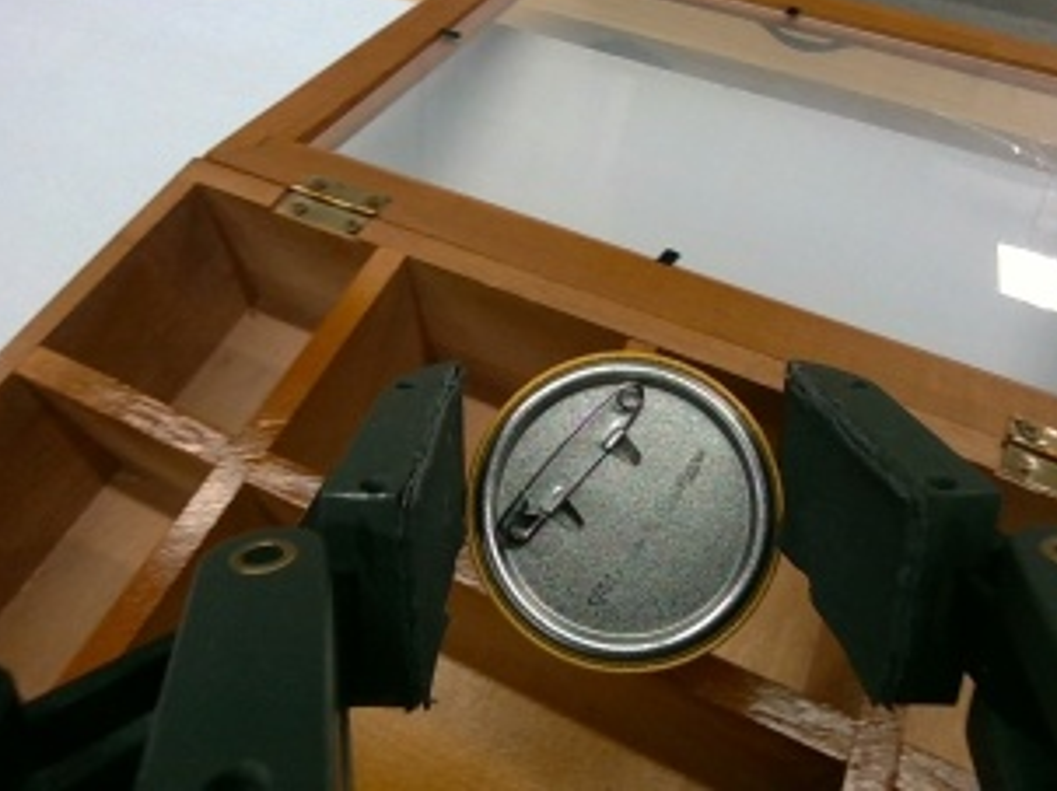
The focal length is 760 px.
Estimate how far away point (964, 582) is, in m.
0.069
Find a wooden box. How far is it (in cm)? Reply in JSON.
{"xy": [145, 435], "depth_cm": 15.8}
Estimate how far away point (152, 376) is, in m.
0.205
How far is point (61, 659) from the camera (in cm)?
18.0
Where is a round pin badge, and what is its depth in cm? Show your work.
Position in the image: (624, 512)
Edges: (624, 355), (624, 670)
Size in pixels = 670 − 355 = 315 px
Actual size ≈ 3.6 cm
Depth = focal length × actual size ÷ size in pixels = 760 × 3.6 ÷ 315 = 8.7 cm
